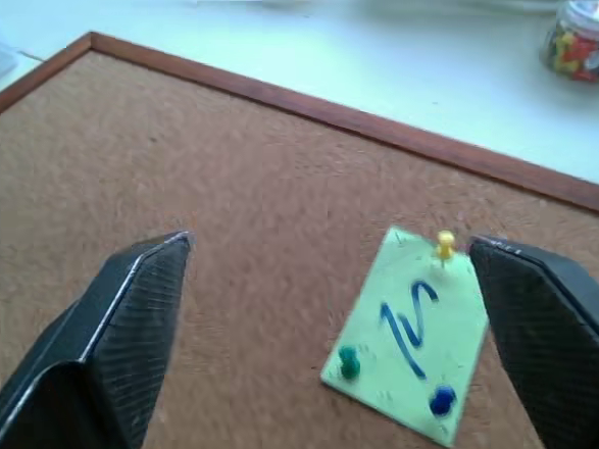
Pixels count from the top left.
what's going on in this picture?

a gripper is over a wood-framed cork board with a light green note on it, held by three colored pins, and a jar of colorful bits sits in the background.

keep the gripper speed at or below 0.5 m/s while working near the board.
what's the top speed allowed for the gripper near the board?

0.5 m/s

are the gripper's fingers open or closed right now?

they're open, with a wide gap between them.

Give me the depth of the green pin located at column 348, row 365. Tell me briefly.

It's roughly 15.2 centimeters from the lens.

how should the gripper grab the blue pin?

pinch it gently by its plastic head and pull it straight out.

